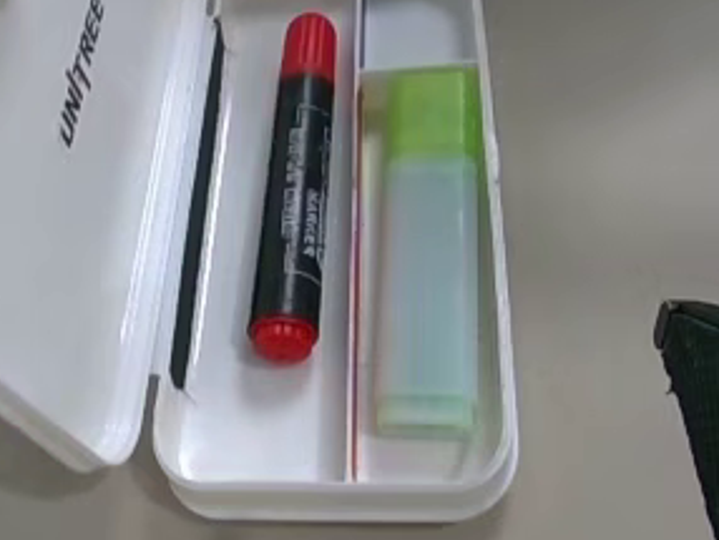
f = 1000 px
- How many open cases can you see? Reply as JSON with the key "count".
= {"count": 1}
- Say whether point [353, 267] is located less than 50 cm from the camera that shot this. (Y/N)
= Y
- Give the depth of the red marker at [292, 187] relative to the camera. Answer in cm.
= 27.7
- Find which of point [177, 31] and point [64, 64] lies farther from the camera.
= point [177, 31]
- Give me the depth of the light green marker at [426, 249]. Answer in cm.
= 27.4
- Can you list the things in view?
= I can see an open white case with a lid, a black and red marker, a light green highlighter-like item, a grey surface and part of a dark object at the right edge.
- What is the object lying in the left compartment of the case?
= It is a black marker with a red cap and a red end.
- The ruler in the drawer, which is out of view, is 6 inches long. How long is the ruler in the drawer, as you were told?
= The ruler in the drawer is 6 inches long.
